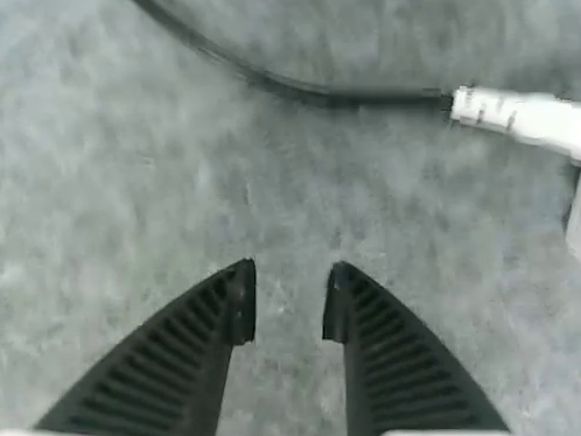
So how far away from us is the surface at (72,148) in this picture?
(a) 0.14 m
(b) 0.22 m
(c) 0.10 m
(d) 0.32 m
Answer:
a
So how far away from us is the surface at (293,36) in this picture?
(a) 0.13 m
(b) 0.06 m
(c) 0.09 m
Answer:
a
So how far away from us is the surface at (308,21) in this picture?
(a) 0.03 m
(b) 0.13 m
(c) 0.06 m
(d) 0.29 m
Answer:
b
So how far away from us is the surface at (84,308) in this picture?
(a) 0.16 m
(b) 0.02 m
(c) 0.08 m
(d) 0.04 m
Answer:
a
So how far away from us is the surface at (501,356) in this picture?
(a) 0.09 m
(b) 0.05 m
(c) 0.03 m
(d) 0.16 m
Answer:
d
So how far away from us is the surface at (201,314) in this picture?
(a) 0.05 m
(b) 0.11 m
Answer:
b
